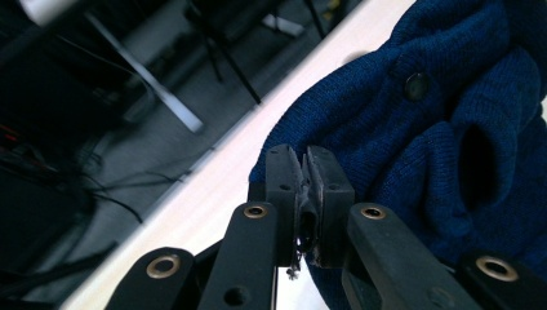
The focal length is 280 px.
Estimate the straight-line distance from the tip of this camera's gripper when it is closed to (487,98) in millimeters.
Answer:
93

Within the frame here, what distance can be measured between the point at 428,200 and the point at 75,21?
0.902 m

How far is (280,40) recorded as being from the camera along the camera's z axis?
1.604 metres

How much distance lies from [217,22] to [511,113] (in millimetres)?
1074

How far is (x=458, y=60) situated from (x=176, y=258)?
0.376 ft

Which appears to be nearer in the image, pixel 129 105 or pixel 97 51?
pixel 97 51

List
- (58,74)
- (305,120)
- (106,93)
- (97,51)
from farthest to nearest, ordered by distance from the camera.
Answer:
(106,93) → (97,51) → (58,74) → (305,120)

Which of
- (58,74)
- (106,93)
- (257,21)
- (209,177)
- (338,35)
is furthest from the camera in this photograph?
(106,93)

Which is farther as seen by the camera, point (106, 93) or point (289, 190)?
point (106, 93)

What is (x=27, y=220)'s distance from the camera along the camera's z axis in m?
1.288

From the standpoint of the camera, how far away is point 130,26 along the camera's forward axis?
157.5cm

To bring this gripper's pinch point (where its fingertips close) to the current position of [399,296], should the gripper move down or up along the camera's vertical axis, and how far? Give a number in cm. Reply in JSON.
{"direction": "down", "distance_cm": 1.7}

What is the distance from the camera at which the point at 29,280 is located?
3.662 feet

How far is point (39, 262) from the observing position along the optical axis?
1.388 m

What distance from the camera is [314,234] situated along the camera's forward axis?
0.085 metres

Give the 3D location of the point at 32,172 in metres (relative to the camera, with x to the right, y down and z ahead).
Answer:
(-1.229, 0.087, 1.418)

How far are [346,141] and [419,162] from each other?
0.036m

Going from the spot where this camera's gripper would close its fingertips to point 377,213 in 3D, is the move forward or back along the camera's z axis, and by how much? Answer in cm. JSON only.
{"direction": "back", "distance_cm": 4.0}

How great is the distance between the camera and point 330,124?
0.108m

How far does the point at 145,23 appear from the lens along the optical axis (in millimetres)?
1370

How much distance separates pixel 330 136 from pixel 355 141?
10 mm

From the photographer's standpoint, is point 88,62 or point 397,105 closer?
point 397,105

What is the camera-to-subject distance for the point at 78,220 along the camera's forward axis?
4.768 feet

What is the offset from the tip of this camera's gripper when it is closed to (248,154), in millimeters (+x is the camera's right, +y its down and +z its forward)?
(-46, -9, 286)

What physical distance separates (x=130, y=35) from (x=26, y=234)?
1068 mm

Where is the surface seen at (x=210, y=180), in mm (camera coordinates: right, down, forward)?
(-90, 35, 400)

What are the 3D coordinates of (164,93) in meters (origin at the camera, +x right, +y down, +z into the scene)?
(-0.633, -0.357, 1.618)
